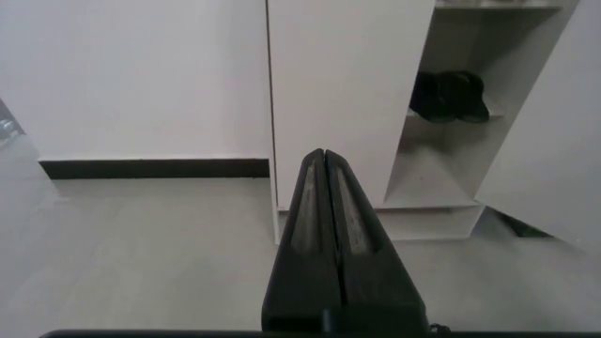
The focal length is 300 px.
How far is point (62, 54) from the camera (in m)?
0.708
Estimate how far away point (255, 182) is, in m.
0.916
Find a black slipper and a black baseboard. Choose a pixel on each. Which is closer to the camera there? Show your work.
Black slipper: pixel (460, 84), depth ≈ 66.2 cm
Black baseboard: pixel (232, 167), depth ≈ 92.3 cm
Comparison: 66.2 < 92.3
Closer to the camera: black slipper
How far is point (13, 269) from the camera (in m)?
0.692
